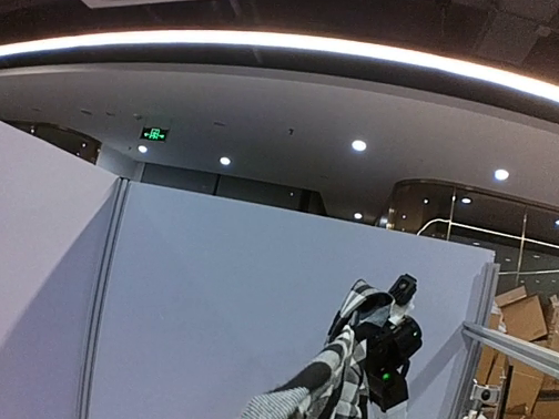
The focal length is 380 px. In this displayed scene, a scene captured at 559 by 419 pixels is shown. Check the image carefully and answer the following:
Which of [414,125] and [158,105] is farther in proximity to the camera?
[158,105]

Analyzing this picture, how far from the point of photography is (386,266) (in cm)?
88.0

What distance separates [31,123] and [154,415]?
4733 mm

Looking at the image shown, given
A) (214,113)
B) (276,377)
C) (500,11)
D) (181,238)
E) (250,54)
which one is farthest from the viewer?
(214,113)

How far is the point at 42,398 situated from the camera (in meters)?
0.791

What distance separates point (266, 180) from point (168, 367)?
11.615 ft

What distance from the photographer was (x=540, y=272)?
12.325 feet

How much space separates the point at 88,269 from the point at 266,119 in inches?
94.30

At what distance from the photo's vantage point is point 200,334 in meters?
0.941

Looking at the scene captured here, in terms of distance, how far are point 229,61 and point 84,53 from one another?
1450mm

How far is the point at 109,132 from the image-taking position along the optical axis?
3984mm

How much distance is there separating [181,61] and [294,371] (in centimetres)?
253.7

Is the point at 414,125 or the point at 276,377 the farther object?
the point at 414,125

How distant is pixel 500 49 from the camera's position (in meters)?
2.073

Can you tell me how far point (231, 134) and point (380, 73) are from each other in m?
1.574

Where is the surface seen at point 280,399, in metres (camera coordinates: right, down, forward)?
(0.000, 0.048, 0.087)

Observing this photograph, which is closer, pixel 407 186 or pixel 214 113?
pixel 214 113

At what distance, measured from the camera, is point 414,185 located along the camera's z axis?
12.621 feet

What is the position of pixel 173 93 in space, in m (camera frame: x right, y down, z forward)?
(-0.893, -0.986, 3.020)

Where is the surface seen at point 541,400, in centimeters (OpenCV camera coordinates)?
(252.5, 180.3, 269.1)

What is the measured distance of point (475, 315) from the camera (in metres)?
0.799

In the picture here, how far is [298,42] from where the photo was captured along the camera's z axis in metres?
2.286

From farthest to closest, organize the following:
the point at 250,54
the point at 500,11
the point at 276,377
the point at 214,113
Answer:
1. the point at 214,113
2. the point at 250,54
3. the point at 500,11
4. the point at 276,377
